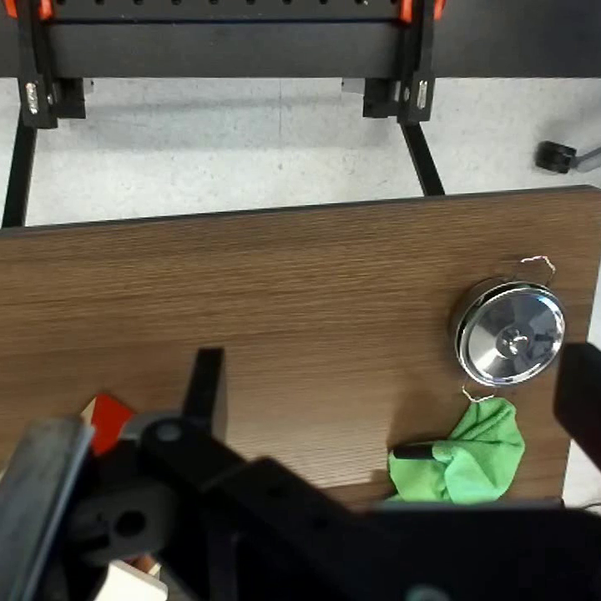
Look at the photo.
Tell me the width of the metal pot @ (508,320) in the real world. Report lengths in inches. 3.9
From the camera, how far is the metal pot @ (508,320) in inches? 21.1
